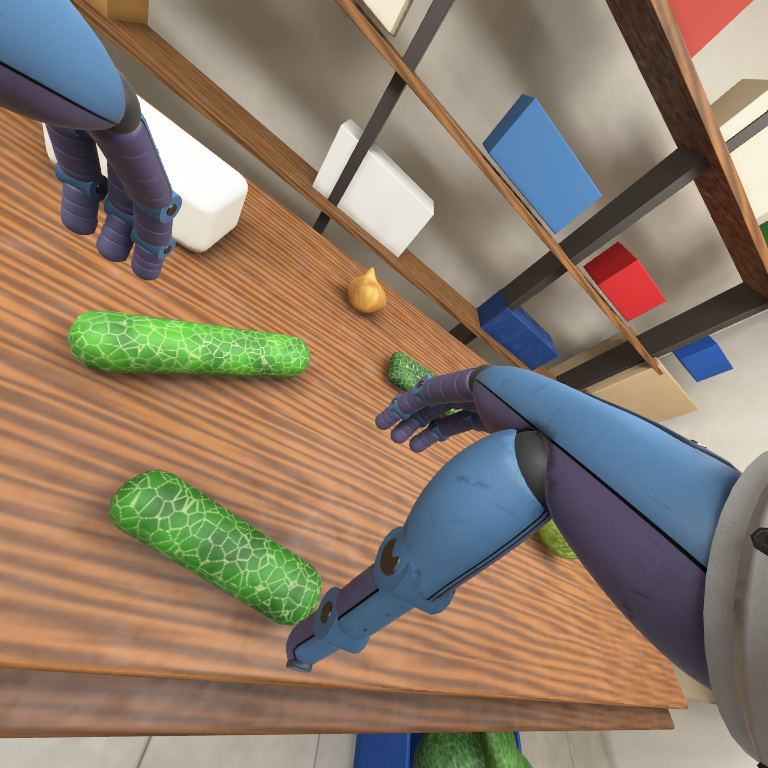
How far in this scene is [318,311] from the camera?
29.06 inches

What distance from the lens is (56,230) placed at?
1.480ft

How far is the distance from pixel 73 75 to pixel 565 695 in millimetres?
1035

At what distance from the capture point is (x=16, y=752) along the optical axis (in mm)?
654

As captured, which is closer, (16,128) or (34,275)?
(34,275)

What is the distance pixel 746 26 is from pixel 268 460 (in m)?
2.403

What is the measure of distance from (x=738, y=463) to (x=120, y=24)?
12.337 ft

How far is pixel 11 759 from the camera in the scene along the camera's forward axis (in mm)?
647

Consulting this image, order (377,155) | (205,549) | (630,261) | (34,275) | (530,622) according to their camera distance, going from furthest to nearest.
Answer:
(630,261) → (377,155) → (530,622) → (34,275) → (205,549)

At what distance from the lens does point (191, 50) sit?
138.4 cm

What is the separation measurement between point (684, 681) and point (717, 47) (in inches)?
98.69

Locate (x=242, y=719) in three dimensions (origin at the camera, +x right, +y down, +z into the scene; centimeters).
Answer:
(-17.6, 41.6, 35.4)

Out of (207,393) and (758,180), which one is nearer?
(207,393)

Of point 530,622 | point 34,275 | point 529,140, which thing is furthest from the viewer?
point 529,140

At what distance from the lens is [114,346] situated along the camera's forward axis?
0.361m

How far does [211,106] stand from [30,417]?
141.8 centimetres

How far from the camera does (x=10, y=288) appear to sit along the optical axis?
0.381 meters

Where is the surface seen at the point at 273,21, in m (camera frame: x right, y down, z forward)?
(-0.500, -1.639, 1.289)

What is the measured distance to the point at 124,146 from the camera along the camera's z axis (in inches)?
3.70

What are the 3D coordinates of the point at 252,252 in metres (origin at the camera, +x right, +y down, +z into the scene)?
(-0.321, -0.321, 0.696)

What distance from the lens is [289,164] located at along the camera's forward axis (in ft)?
4.242

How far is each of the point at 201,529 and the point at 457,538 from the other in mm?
356

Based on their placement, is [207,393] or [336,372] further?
[336,372]
